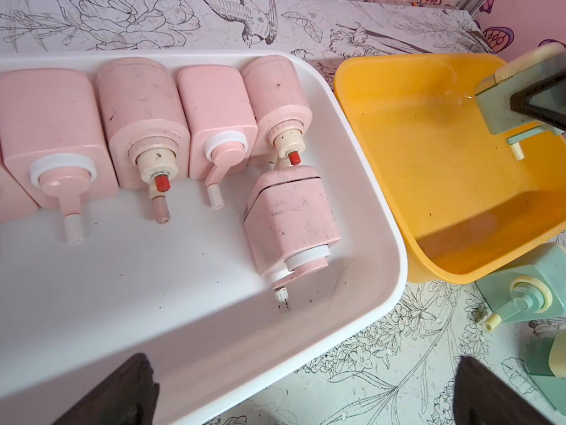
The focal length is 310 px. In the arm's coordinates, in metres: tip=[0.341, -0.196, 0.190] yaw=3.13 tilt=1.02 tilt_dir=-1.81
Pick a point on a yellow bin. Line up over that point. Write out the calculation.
Yellow bin: at (476, 206)
Where the gripper would land: (241, 376)
Gap right in the image ≈ 0.309 m
Gap up in the image ≈ 0.192 m
Image right, in the arm's axes = (cos(yaw), sin(yaw)) = (cos(3.13), sin(3.13)) = (-1.000, 0.012)
Image up, in the arm's axes = (-sin(yaw), cos(yaw)) = (-0.012, -1.000)
Move = gap right × image right + gap up × image up = 0.309 × (-1.000, 0.012) + 0.192 × (-0.012, -1.000) = (-0.311, -0.188) m
New position = tip + move = (0.341, -0.196) + (-0.311, -0.188) = (0.030, -0.384) m
Distance to move = √((-0.311)² + (-0.188)²) = 0.363 m
Already lined up (within 0.02 m)? 0.363 ≥ 0.02, so no
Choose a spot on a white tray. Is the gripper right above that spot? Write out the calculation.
White tray: at (0, 342)
Where the gripper would land: (241, 376)
Gap right in the image ≈ -0.148 m
Gap up in the image ≈ 0.018 m
Image right, in the arm's axes = (cos(yaw), sin(yaw)) = (cos(3.13), sin(3.13)) = (-1.000, 0.012)
Image up, in the arm's axes = (-sin(yaw), cos(yaw)) = (-0.012, -1.000)
Move = gap right × image right + gap up × image up = -0.148 × (-1.000, 0.012) + 0.018 × (-0.012, -1.000) = (0.148, -0.020) m
New position = tip + move = (0.341, -0.196) + (0.148, -0.020) = (0.489, -0.216) m
Distance to move = √(0.148² + (-0.020)²) = 0.149 m
Lined up (within 0.02 m)? 0.149 ≥ 0.02, so no
